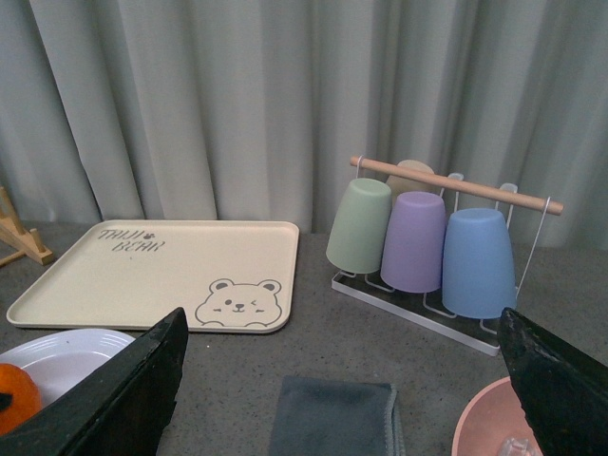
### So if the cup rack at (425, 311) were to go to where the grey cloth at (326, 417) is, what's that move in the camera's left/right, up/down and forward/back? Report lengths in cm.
left by 13.6 cm, down by 7.6 cm, back by 12.7 cm

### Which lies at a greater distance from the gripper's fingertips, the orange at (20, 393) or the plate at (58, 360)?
the plate

